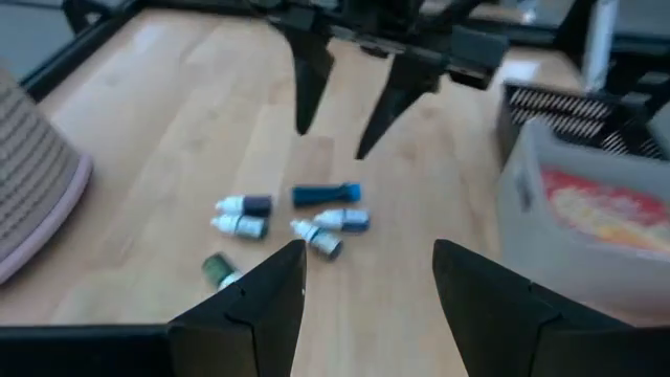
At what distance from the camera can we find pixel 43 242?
0.851 feet

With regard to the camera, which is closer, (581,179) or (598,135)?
(581,179)

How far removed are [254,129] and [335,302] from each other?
222 mm

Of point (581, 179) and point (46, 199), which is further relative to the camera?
point (581, 179)

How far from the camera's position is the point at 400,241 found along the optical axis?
0.306 meters

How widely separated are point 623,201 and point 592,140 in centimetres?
14.3

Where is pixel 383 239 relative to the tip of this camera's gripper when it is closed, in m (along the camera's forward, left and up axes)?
(0.197, -0.031, -0.023)

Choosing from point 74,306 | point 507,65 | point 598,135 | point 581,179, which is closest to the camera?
point 74,306

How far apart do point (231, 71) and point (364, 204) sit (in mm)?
281

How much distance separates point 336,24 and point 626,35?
64.6 cm

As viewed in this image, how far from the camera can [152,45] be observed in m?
0.493

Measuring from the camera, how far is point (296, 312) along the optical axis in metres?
0.090

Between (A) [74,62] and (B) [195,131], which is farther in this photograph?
(A) [74,62]

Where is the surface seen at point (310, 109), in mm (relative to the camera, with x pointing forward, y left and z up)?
(255, 21, 62)

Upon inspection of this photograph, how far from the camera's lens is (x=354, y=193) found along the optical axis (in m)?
0.326

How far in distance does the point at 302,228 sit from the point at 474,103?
0.313 m

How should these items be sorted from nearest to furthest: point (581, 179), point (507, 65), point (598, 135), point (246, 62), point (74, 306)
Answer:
point (74, 306), point (581, 179), point (598, 135), point (246, 62), point (507, 65)

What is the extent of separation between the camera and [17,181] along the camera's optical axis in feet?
0.796

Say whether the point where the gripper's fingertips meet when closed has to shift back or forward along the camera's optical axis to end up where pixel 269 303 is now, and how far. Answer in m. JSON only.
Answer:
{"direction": "back", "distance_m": 0.043}

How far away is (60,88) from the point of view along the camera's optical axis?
412 mm

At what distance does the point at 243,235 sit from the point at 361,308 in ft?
0.384

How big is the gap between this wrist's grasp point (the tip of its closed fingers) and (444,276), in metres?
0.024

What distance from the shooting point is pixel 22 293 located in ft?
0.821

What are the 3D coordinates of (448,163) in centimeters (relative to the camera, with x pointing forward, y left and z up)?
(37.7, -12.3, 3.2)

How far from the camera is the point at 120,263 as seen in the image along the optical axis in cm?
27.2

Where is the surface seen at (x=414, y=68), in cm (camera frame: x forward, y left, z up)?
(21.4, -4.8, 7.8)

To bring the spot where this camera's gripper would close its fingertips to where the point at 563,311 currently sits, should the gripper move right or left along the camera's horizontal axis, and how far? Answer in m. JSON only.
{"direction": "right", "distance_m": 0.031}
